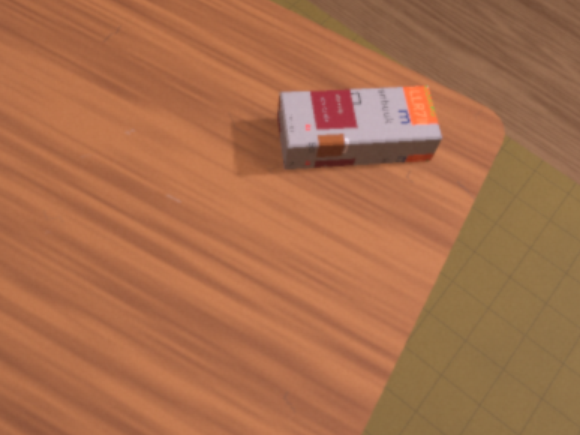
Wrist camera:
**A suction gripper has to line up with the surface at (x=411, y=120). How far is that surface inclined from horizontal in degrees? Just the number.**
0

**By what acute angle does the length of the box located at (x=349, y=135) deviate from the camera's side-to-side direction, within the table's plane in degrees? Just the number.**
7

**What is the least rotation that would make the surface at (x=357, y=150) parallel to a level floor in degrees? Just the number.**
89

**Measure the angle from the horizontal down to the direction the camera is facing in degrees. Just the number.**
62

